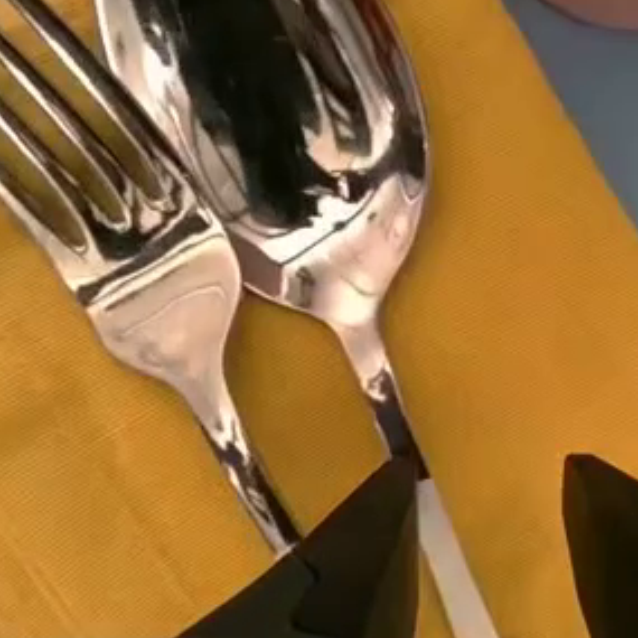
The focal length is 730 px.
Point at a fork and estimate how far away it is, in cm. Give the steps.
Pixel: (135, 247)
Endpoints: (37, 243), (161, 136)
Apparent size = sqrt((161 - 37)**2 + (243 - 136)**2) = 164 px
Physical size ~ 2.5 cm
Depth = focal length * physical size / apparent size = 730 * 2.5 / 164 = 11.1 cm
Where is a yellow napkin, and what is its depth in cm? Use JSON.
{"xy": [12, 457], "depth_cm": 11.4}
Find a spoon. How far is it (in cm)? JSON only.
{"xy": [256, 54], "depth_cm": 10.5}
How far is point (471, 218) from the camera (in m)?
0.123
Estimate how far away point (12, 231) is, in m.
0.113
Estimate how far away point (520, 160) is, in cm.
12.4
